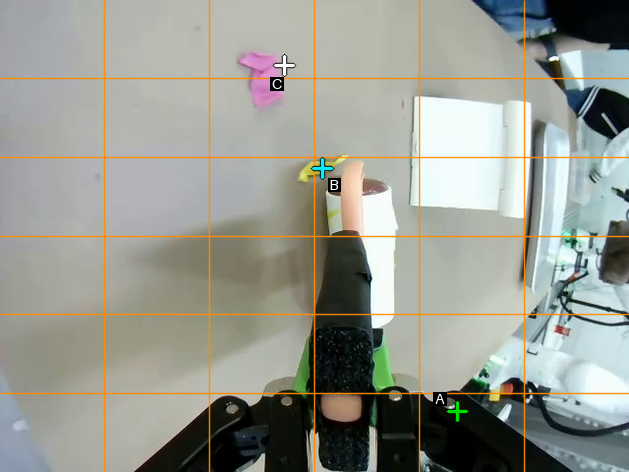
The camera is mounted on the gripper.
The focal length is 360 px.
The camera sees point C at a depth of 0.210 meters.
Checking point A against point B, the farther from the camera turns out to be point B.
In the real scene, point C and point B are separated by 0.076 meters, point to point.
